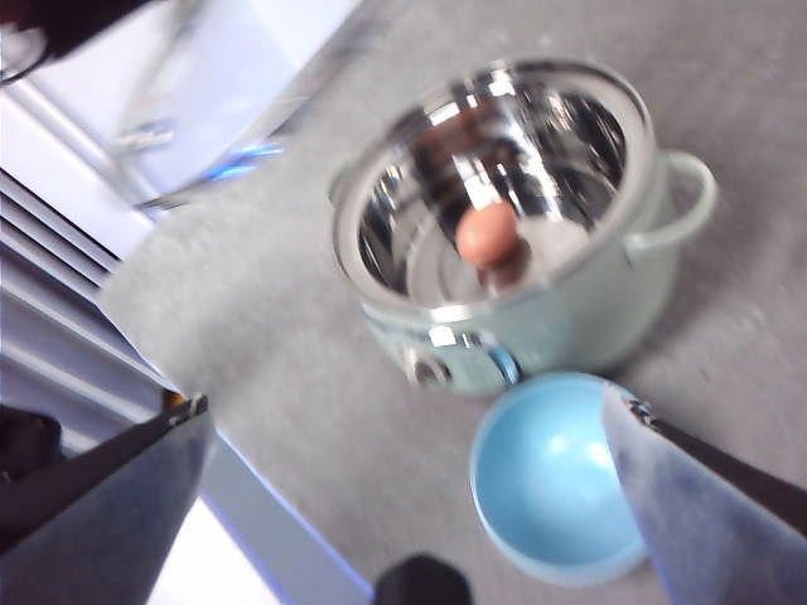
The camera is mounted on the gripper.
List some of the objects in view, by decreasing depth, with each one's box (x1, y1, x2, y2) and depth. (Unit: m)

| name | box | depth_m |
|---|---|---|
| brown egg | [456, 202, 518, 268] | 0.440 |
| light blue bowl | [470, 373, 644, 586] | 0.383 |

